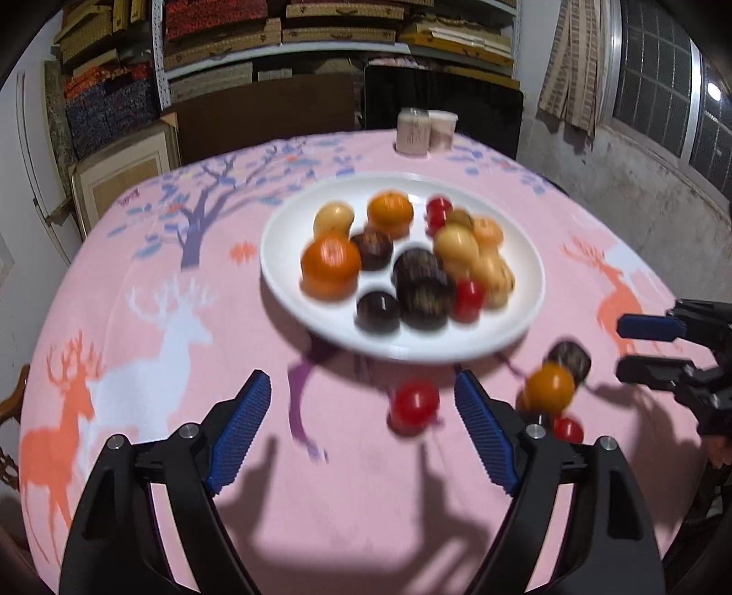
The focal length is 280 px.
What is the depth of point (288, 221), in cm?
26.1
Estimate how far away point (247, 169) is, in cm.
43.9
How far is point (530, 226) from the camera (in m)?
0.33
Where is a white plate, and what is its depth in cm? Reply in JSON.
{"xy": [288, 232], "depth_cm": 25.6}
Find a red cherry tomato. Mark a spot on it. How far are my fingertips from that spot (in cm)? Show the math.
Where the fingertips would meet: at (361, 375), depth ≈ 13.1 cm
Red cherry tomato: at (471, 296), depth ≈ 19.3 cm
Ahead = object depth − fingertip depth = 19.3 − 13.1 = 6.2 cm
Right of the fingertips ≈ 7.9 cm
Down from the fingertips ≈ -3.9 cm
Distance = √(ahead² + right² + down²) = √(6.2² + 7.9² + (-3.9)²) = 10.8 cm
